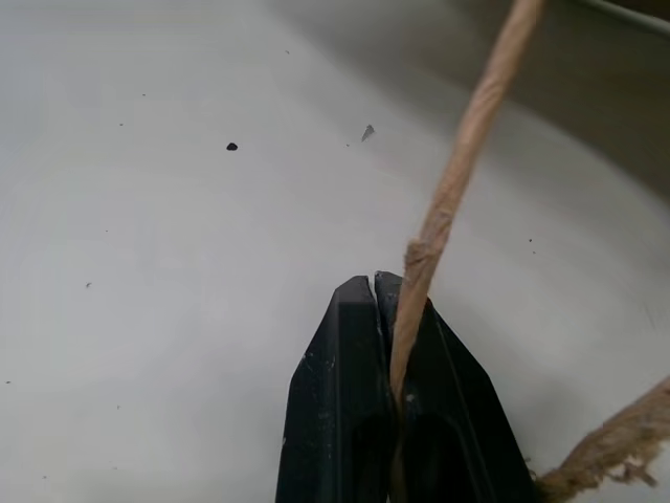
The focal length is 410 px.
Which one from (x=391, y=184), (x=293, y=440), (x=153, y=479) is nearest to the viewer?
(x=293, y=440)

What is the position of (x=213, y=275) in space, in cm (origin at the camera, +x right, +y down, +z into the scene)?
(-3.3, 0.7, 11.9)

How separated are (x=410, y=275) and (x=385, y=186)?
0.056 meters

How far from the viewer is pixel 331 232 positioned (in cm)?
12.5

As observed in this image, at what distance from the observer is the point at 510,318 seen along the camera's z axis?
0.361 ft

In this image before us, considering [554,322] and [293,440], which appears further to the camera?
[554,322]

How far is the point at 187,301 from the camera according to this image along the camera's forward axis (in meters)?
0.114

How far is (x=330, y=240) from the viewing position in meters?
0.123

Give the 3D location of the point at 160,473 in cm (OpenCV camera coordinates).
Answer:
(-3.9, 5.2, 9.5)

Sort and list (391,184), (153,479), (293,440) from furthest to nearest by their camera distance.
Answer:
(391,184) → (153,479) → (293,440)

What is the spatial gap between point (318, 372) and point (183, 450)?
5.1 cm

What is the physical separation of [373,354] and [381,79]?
122 mm

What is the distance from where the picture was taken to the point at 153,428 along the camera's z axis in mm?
99

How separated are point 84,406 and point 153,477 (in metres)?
0.026

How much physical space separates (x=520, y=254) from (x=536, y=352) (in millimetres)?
29

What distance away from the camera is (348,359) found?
6.6 cm

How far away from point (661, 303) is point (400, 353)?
0.097 meters

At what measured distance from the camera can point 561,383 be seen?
101 mm

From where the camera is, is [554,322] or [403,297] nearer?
[403,297]

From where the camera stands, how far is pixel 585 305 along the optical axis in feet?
0.376

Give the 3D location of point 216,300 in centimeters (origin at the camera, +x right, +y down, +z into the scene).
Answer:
(-3.1, 1.4, 11.4)

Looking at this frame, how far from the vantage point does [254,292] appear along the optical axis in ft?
0.377

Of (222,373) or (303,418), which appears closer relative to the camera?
(303,418)
